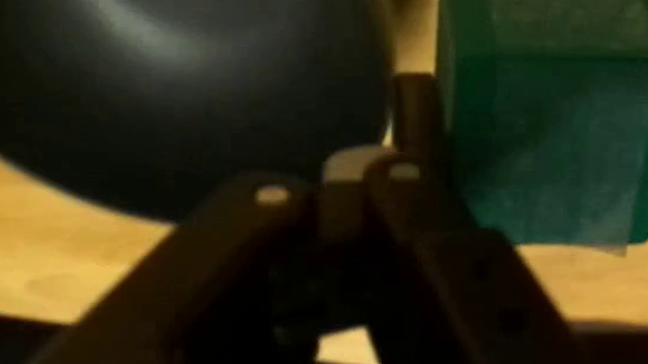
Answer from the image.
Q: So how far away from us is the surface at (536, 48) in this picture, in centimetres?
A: 13.0
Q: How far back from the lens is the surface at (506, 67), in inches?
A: 5.1
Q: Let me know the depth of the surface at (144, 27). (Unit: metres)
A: 0.338
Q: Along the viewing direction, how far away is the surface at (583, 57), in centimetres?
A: 12.9
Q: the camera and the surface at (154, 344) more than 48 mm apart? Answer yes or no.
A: yes
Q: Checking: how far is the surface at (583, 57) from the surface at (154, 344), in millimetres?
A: 76
